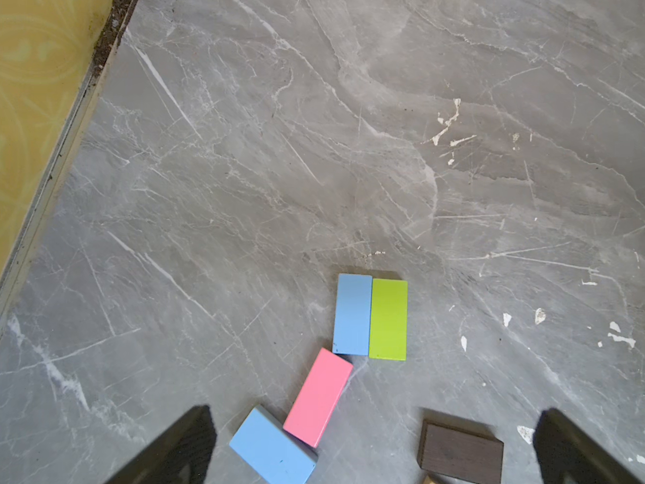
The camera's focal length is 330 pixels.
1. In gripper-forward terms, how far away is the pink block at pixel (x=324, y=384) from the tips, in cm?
Only counting the approach direction, the pink block at pixel (x=324, y=384) is forward of the fingertip plane by 11.7 cm.
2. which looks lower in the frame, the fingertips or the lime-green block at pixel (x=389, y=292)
In the frame, the fingertips appear lower than the lime-green block at pixel (x=389, y=292).
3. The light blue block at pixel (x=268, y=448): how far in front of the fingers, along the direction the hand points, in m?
The along-axis distance from the fingertips to the light blue block at pixel (x=268, y=448) works out to 0.088 m.
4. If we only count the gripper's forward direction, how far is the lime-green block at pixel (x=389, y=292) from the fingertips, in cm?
Looking down the gripper's axis, the fingertips are behind the lime-green block at pixel (x=389, y=292) by 16.6 cm.
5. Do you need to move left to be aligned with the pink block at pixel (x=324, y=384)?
Yep.
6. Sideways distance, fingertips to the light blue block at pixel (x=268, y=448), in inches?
Measured left/right from the fingertips, the light blue block at pixel (x=268, y=448) sits 2.9 in left.
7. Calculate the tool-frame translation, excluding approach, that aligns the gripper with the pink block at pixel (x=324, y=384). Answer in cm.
The alignment correction needed for the pink block at pixel (x=324, y=384) in the end effector's frame is 3.4 cm left and 12.1 cm down.
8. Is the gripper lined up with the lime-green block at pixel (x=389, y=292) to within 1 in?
Nope.
